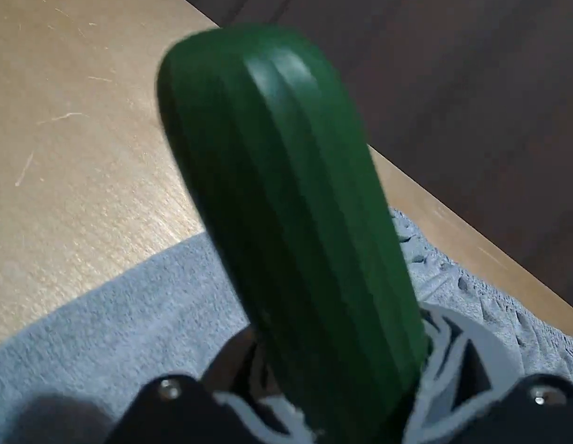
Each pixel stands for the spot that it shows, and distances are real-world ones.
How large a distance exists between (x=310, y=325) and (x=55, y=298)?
109 mm

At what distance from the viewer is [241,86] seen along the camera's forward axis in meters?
0.066

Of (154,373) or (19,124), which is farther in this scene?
(19,124)

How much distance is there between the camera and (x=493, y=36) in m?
0.943

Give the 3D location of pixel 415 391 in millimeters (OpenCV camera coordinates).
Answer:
(25, 34, 89)

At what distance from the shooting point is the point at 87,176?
20.3 centimetres

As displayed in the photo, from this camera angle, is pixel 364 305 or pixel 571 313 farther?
pixel 571 313

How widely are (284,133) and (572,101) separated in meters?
1.141

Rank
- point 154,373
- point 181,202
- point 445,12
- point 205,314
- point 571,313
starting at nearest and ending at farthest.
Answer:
point 154,373 → point 205,314 → point 181,202 → point 571,313 → point 445,12

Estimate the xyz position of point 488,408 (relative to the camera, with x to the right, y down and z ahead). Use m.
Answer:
(0.035, 0.034, 0.077)

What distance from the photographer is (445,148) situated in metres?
1.080

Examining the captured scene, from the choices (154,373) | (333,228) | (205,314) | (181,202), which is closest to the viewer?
(333,228)

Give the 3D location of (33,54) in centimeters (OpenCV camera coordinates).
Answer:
(-13.7, -8.6, 24.1)

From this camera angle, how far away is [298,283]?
7.7 centimetres

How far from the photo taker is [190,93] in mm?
67

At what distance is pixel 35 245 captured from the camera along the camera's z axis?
0.539 feet

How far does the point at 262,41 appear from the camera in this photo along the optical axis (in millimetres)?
69

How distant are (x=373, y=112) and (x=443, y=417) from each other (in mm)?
1057

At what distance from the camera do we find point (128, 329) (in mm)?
159

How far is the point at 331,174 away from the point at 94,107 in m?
0.207

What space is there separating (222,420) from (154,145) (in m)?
0.194

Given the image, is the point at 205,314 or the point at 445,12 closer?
the point at 205,314

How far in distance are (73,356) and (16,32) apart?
0.637 feet
